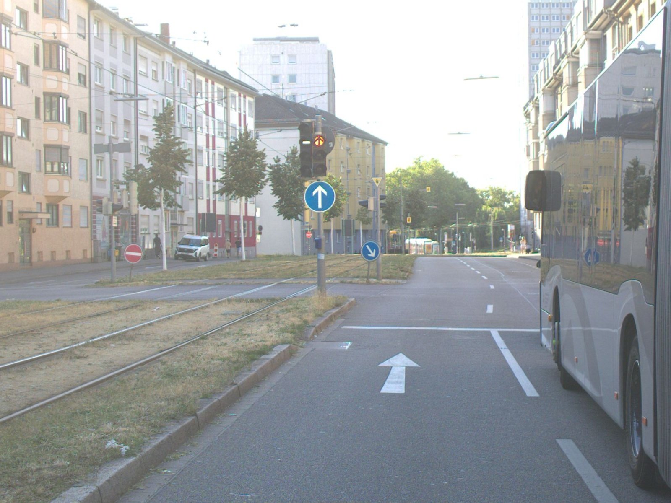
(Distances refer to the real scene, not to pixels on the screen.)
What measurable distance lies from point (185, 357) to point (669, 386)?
10501 millimetres

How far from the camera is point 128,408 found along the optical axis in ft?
37.6

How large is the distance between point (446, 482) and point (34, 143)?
66.1 m

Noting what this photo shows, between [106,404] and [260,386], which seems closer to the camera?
[106,404]

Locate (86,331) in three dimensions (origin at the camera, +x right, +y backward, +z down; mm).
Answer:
(-3980, -22975, 1272)

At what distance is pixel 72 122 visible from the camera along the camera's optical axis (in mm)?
77059

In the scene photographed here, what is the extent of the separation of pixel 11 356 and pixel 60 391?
4.76 metres

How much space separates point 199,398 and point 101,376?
3.62 metres

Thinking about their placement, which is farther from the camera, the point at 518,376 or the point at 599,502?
the point at 518,376

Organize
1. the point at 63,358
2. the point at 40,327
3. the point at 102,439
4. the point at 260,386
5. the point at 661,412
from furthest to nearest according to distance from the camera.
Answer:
the point at 40,327 → the point at 63,358 → the point at 260,386 → the point at 102,439 → the point at 661,412

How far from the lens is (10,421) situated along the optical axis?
37.3 feet

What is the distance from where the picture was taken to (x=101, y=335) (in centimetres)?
2196

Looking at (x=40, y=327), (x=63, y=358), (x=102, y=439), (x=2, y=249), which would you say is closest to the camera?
(x=102, y=439)

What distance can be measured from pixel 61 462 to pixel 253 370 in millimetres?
6285

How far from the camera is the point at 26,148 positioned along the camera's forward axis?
234ft

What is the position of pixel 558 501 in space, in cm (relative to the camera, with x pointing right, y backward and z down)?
(129, -834, 144)

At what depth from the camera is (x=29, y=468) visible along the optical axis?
8.65 m

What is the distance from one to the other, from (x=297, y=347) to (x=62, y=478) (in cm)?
1029

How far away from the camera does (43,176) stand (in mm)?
74408

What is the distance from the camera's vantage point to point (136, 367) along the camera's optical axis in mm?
16498

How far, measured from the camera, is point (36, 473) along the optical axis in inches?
329

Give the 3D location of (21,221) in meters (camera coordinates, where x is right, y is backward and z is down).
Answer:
(-15.40, -70.38, -1.45)

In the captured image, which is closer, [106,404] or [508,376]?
[106,404]
